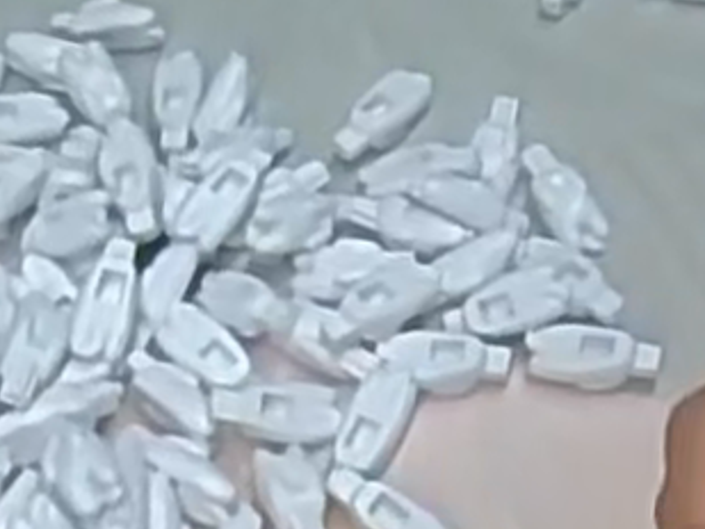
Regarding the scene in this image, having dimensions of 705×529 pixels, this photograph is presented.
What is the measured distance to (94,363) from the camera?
1.203ft

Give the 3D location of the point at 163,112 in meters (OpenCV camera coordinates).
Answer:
(-0.046, -0.037, 0.409)

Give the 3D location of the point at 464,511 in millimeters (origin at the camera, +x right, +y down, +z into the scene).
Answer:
(24, 52, 357)

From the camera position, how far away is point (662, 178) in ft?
1.302

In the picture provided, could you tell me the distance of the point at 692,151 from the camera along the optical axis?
40.0cm

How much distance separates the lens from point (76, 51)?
41.5 centimetres

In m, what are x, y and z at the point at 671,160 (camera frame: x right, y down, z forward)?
(0.077, -0.025, 0.399)

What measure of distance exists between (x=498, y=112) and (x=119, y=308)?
0.333 ft

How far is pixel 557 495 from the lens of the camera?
358 millimetres

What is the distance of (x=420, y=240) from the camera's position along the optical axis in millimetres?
380

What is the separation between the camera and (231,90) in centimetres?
40.6

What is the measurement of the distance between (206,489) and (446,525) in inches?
2.00

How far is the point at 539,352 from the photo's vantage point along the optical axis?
0.369 metres

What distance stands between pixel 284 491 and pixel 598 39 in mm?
144

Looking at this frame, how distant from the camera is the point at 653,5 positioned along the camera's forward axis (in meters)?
0.421
